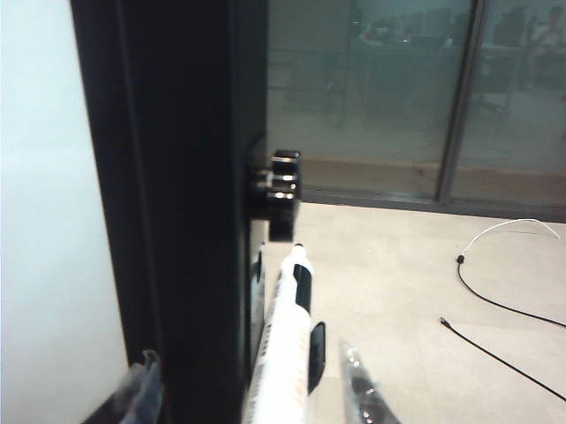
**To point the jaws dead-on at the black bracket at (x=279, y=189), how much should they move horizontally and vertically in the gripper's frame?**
right 1 cm, up 4 cm

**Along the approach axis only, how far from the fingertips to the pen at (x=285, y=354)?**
around 1 cm

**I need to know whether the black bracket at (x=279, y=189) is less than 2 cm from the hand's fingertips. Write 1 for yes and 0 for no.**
0

